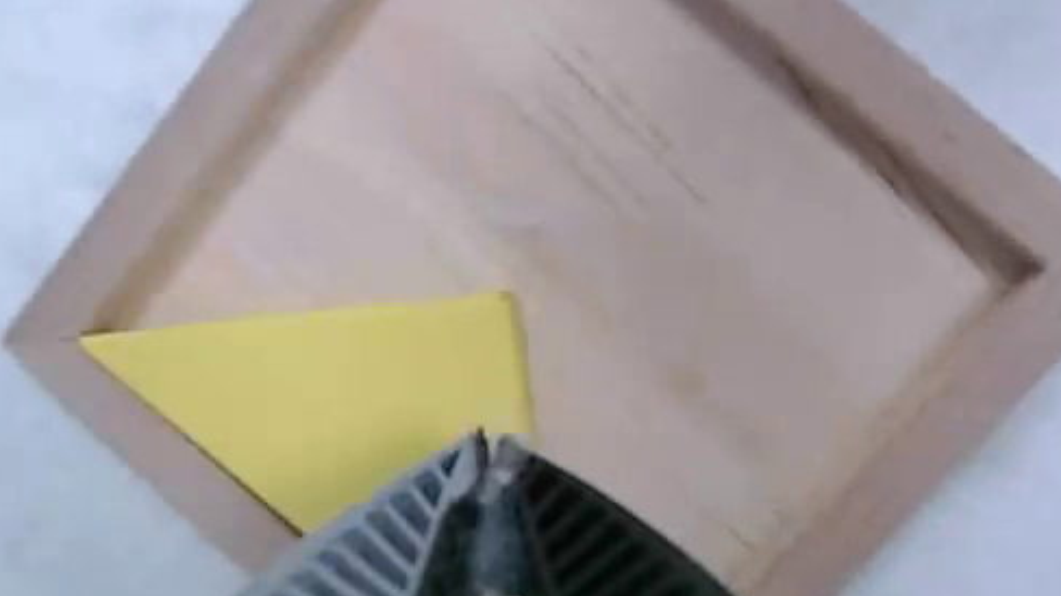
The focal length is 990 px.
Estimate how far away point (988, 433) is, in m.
0.137
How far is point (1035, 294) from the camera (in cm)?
13.4
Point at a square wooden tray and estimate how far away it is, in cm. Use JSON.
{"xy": [807, 16], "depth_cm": 13.2}
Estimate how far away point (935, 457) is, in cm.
13.8
